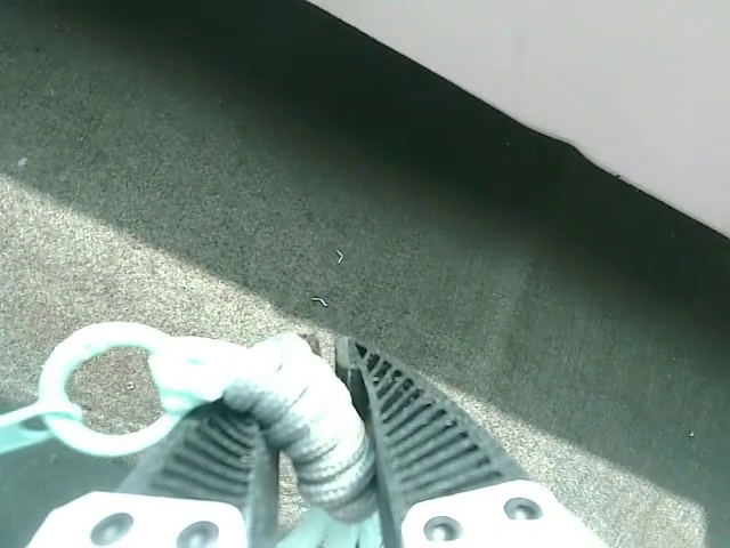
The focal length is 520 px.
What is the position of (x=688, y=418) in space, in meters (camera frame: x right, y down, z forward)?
(0.223, 0.103, 0.351)

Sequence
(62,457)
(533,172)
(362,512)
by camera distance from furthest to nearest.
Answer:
(533,172)
(62,457)
(362,512)

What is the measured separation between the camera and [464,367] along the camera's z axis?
327 millimetres

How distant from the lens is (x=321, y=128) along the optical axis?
0.353m

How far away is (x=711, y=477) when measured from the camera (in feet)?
1.120

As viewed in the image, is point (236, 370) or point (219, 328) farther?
point (219, 328)

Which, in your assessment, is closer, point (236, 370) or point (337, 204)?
point (236, 370)

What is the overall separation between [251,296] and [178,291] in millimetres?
41

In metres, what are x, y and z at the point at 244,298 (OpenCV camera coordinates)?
(-0.068, 0.019, 0.309)

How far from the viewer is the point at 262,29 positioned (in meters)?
0.364

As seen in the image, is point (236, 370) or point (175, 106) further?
point (175, 106)

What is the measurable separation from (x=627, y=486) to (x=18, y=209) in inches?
15.85

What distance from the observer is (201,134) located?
13.08 inches

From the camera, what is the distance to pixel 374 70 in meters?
0.374

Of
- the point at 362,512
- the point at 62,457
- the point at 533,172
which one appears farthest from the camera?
the point at 533,172

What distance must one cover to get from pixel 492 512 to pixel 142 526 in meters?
0.049

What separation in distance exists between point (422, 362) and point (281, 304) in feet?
0.310

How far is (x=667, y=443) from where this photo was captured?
34.2 centimetres

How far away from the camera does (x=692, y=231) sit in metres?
0.396

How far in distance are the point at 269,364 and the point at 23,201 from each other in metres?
0.267

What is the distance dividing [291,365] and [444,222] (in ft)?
0.869

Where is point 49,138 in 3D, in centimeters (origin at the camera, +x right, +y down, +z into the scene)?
(-18.5, -7.6, 31.1)

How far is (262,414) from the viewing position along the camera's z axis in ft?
0.326
